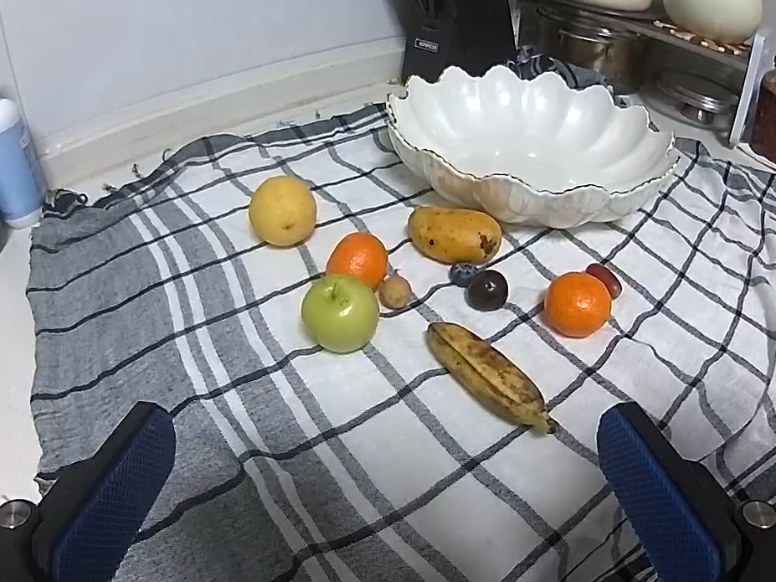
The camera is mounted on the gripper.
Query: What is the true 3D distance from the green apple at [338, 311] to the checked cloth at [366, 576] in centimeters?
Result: roughly 15.4 cm
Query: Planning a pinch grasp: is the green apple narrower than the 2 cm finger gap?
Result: Nope.
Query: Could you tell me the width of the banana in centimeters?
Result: Approximately 2.9 cm.
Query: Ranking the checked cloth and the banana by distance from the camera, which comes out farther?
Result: I think the banana.
